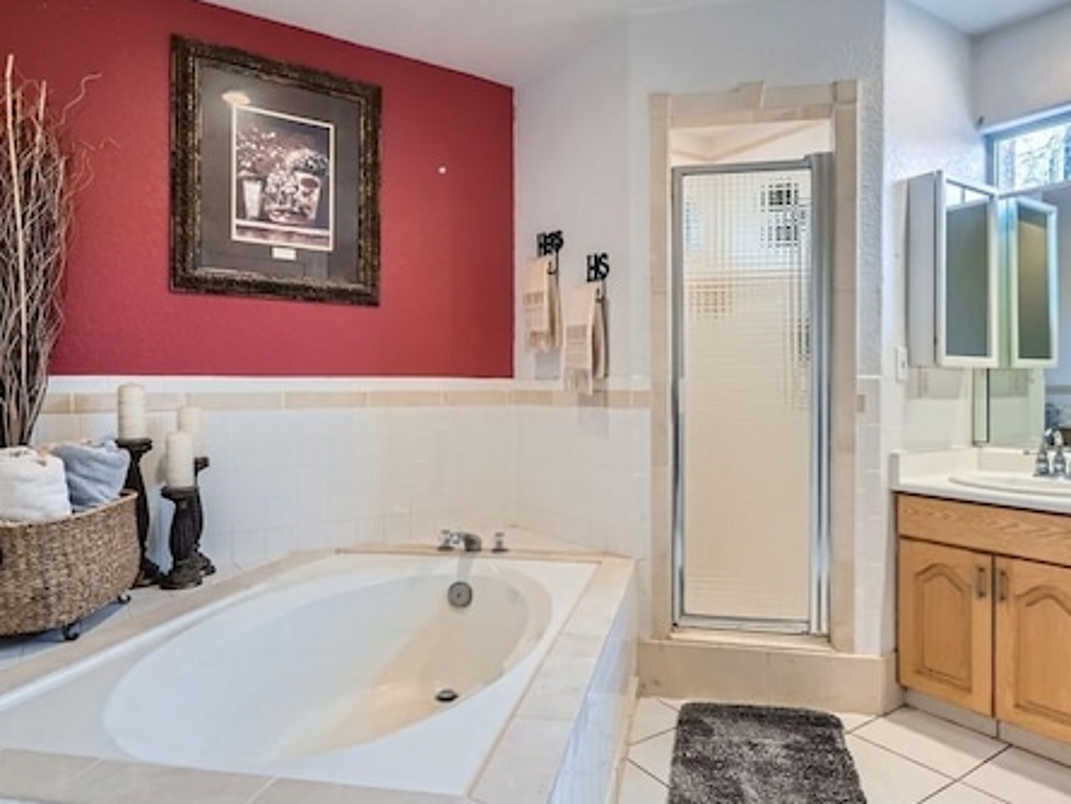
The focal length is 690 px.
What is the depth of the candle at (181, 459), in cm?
205.3
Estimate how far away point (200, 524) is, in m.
2.117
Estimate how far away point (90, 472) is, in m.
1.685
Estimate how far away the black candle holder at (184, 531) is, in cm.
205.5
